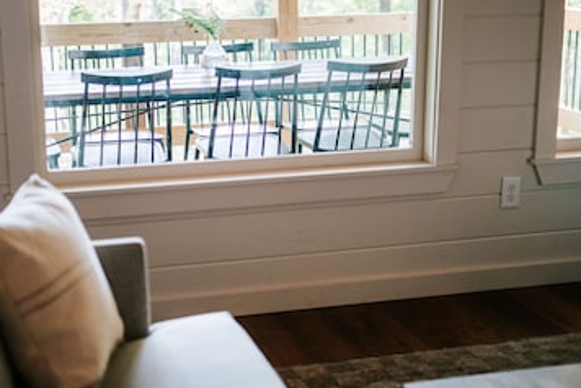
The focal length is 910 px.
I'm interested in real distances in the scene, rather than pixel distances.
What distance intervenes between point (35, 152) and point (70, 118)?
20 centimetres

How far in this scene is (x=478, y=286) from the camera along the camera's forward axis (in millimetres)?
3866

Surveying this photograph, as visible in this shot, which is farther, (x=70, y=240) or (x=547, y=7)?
(x=547, y=7)

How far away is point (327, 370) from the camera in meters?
3.07

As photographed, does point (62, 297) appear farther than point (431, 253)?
No

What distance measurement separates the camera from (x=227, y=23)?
3452 mm

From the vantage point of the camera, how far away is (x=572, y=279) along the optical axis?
157 inches

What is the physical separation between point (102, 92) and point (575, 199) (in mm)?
2041

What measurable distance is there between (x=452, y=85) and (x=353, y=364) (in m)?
1.20

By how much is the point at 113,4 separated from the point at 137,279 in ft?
4.65

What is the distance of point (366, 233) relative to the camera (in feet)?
12.1

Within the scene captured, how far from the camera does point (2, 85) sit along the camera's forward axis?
311 cm

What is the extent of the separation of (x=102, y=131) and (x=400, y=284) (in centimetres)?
137

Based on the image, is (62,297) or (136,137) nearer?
(62,297)

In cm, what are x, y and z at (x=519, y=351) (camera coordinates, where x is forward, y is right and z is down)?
(327, 81, 55)

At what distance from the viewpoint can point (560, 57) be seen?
3.74 m

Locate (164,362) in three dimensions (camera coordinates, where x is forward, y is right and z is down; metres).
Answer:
(2.07, -0.29, 0.39)

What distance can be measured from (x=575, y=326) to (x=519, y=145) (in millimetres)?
762

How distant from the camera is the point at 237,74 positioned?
3496 millimetres

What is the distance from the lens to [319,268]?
12.0 feet

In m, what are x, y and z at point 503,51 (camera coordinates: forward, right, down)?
(3.66, 0.84, -0.57)
